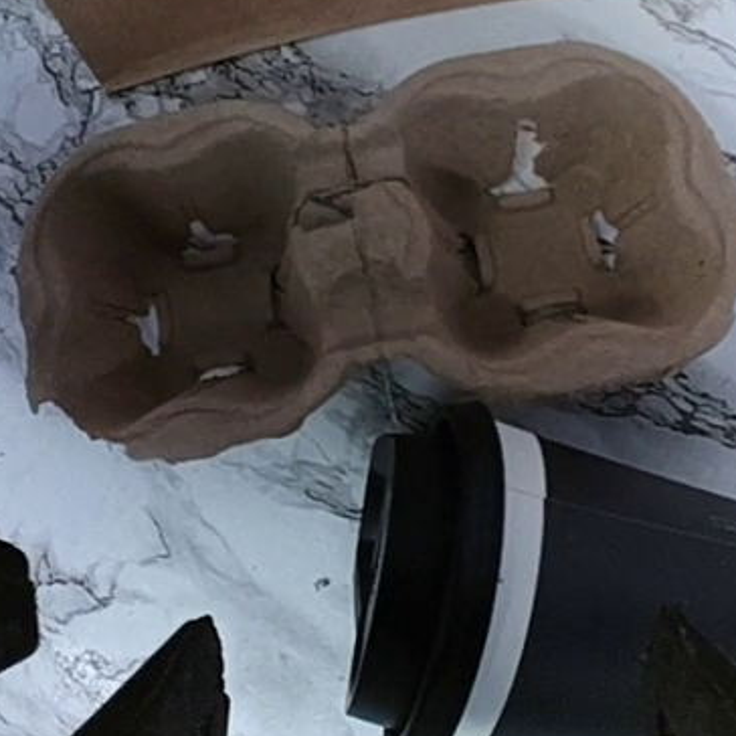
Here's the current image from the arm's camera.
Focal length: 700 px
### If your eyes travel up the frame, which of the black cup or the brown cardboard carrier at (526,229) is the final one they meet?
the brown cardboard carrier

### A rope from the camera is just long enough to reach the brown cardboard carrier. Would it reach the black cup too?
yes

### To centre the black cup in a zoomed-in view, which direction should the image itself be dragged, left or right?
left

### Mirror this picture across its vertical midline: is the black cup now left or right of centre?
left

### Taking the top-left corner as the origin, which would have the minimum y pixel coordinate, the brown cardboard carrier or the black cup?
the brown cardboard carrier

